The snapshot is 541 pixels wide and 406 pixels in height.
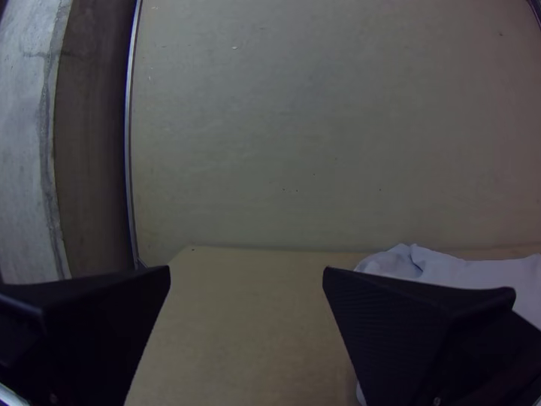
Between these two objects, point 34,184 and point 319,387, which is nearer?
point 319,387

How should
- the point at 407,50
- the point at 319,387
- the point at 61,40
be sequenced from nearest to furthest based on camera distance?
the point at 319,387 → the point at 61,40 → the point at 407,50

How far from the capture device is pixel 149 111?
541 millimetres

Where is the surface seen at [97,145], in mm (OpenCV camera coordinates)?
(-415, -143, 517)

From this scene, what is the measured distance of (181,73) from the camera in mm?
517

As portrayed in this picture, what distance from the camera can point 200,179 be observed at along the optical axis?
56.9 cm

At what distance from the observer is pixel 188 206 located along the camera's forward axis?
1.918ft

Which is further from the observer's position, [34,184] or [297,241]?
[297,241]

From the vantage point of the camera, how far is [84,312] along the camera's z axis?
0.044 meters

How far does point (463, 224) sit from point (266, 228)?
1.718ft

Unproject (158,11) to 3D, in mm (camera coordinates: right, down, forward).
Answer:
(-269, -492, 481)

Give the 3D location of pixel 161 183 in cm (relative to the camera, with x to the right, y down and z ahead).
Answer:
(-25.8, -4.6, 57.8)

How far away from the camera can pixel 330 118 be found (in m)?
0.525

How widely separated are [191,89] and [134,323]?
0.562m

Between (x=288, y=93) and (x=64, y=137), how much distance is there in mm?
485

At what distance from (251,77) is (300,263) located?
15.46 inches

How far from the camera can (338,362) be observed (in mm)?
219

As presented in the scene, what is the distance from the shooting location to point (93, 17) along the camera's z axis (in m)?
0.396

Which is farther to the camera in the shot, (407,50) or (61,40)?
(407,50)

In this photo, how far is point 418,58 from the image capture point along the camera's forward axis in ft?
1.563

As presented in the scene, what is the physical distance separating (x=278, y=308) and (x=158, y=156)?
17.41 inches

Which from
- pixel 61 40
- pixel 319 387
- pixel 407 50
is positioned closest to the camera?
pixel 319 387

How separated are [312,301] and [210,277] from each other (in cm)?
15.9
